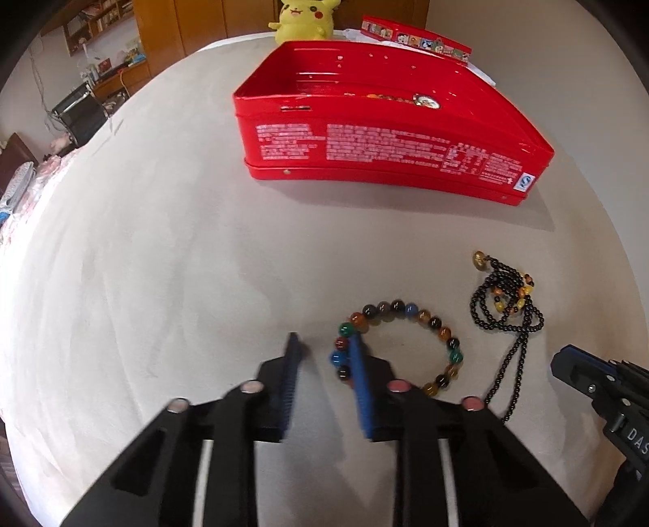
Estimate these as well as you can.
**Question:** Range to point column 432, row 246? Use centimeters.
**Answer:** 15.1 centimetres

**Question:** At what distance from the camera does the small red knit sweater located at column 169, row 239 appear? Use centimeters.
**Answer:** not found

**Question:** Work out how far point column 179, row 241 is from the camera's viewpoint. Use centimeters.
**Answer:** 14.7 centimetres

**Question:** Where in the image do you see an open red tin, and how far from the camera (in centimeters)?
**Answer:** column 385, row 146, 14.2 centimetres

